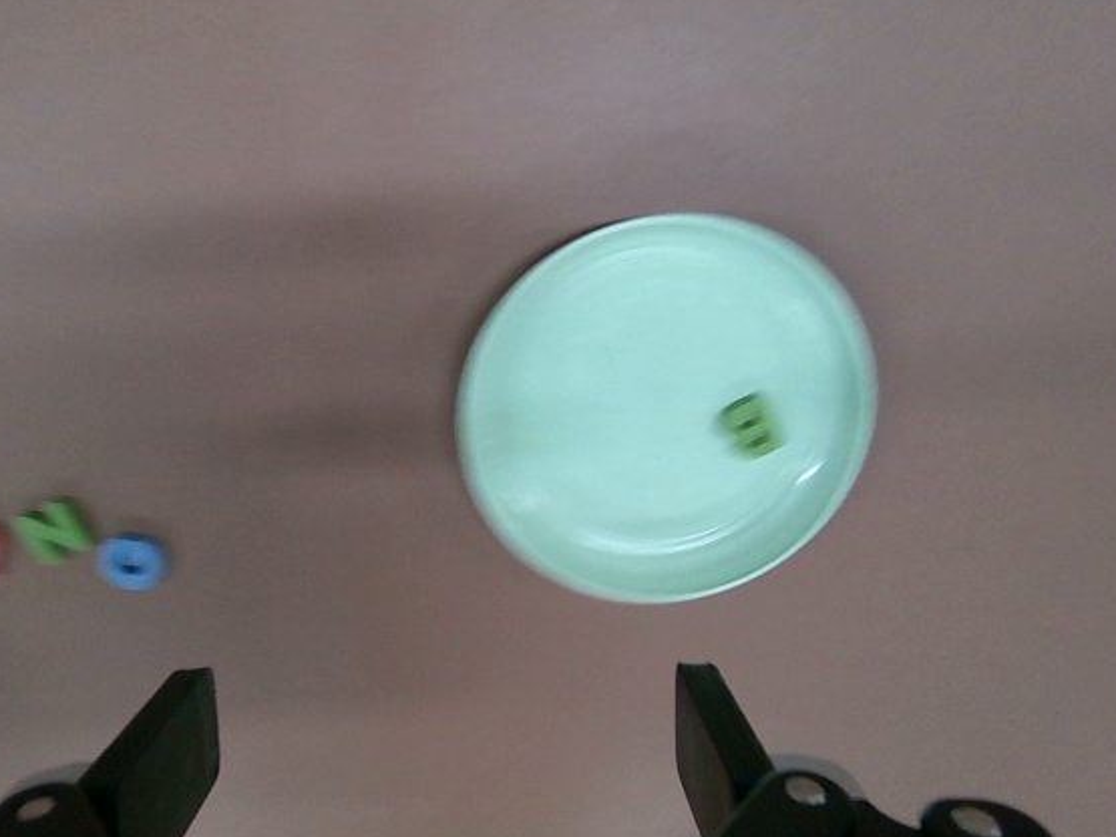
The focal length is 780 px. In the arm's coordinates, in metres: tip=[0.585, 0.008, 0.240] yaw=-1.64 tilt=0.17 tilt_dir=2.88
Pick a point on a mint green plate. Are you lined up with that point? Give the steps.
Mint green plate: at (668, 391)
Going straight down, the gripper lands at: (485, 388)
Error right in the image ≈ 0.093 m
Error up in the image ≈ -0.008 m
Image right, in the arm's axes = (cos(yaw), sin(yaw)) = (cos(-1.64), sin(-1.64)) = (-0.069, -0.998)
Image up, in the arm's axes = (-sin(yaw), cos(yaw)) = (0.998, -0.069)
Move = error right * image right + error up * image up = 0.093 * (-0.069, -0.998) + (-0.008) * (0.998, -0.069) = (-0.014, -0.092) m
Goal = tip + move = (0.585, 0.008) + (-0.014, -0.092) = (0.571, -0.084) m
Length of the move = sqrt((-0.014)^2 + (-0.092)^2) = 0.093 m
Lined up (within 0.02 m)? 0.093 >= 0.02, so no
